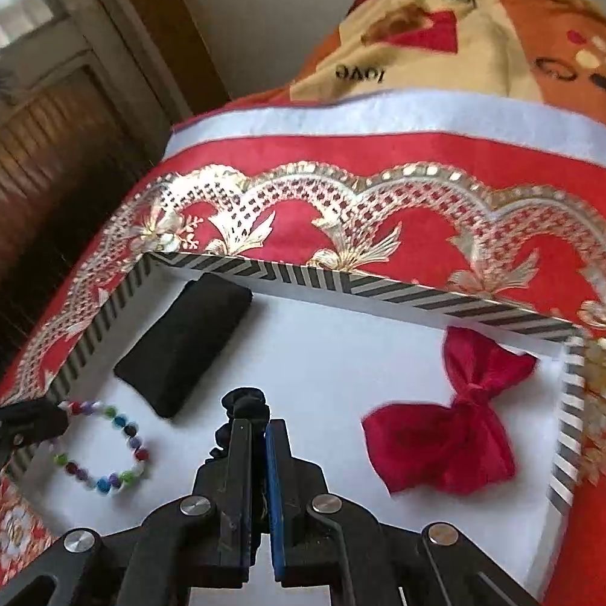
1. Would the black pouch seen at (184, 345) be on the right or left hand side of a person looking over the camera's shoulder? Return JSON.
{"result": "left"}
2. Which way should a virtual pan shift the view, right or left, so that the red cloth seen at (428, 193) drifts toward the centre? Return JSON.
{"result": "right"}
